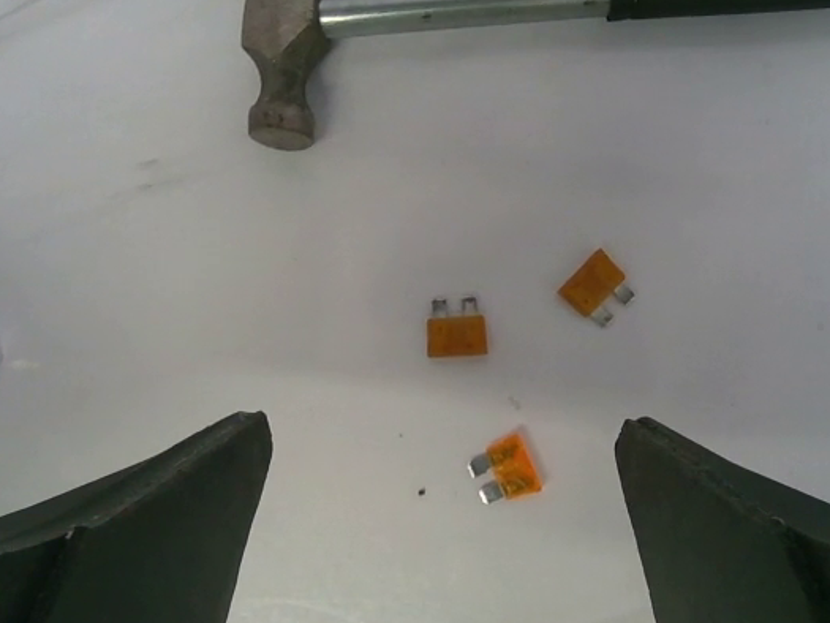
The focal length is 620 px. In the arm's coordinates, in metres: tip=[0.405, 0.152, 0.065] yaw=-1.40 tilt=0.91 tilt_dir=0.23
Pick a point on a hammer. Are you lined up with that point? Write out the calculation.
Hammer: at (290, 21)
Spot straight below the gripper: (450, 414)
Gap right in the picture ≈ -0.046 m
Gap up in the picture ≈ 0.118 m
Picture right, in the arm's axes = (cos(yaw), sin(yaw)) = (cos(-1.40), sin(-1.40)) = (0.170, -0.985)
Picture up, in the arm's axes = (-sin(yaw), cos(yaw)) = (0.985, 0.170)
Move = gap right * picture right + gap up * picture up = -0.046 * (0.170, -0.985) + 0.118 * (0.985, 0.170) = (0.108, 0.065) m
New position = tip + move = (0.405, 0.152) + (0.108, 0.065) = (0.513, 0.217) m
Length of the move = sqrt(0.108^2 + 0.065^2) = 0.126 m
Lined up (within 0.02 m)? 0.126 >= 0.02, so no
